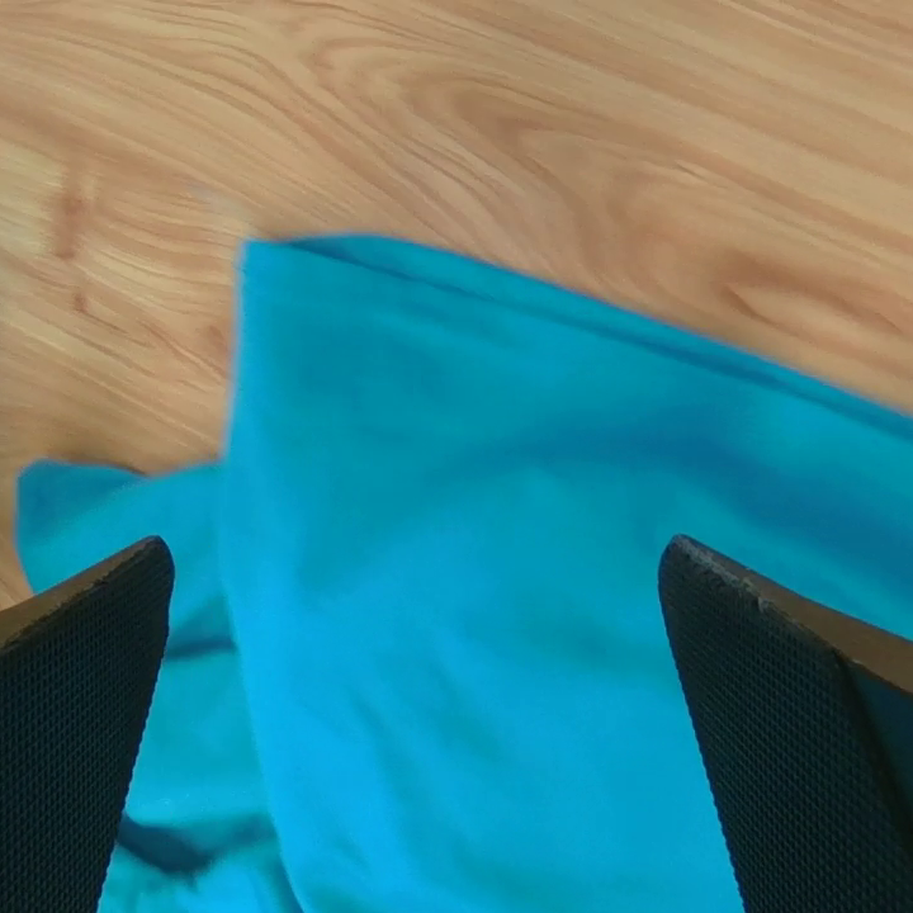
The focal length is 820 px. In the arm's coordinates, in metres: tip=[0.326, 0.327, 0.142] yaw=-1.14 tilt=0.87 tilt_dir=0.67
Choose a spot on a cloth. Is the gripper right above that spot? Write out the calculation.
Cloth: at (419, 752)
Spot straight below the gripper: (529, 488)
Error right in the picture: about -0.038 m
Error up in the picture: about -0.089 m
Picture right, in the arm's axes = (cos(yaw), sin(yaw)) = (cos(-1.14), sin(-1.14)) = (0.418, -0.909)
Picture up, in the arm's axes = (-sin(yaw), cos(yaw)) = (0.909, 0.418)
Move = error right * picture right + error up * picture up = -0.038 * (0.418, -0.909) + (-0.089) * (0.909, 0.418) = (-0.097, -0.003) m
Goal = tip + move = (0.326, 0.327) + (-0.097, -0.003) = (0.229, 0.324) m
Distance to move = sqrt((-0.097)^2 + (-0.003)^2) = 0.097 m
Lined up (within 0.02 m)? 0.097 >= 0.02, so no
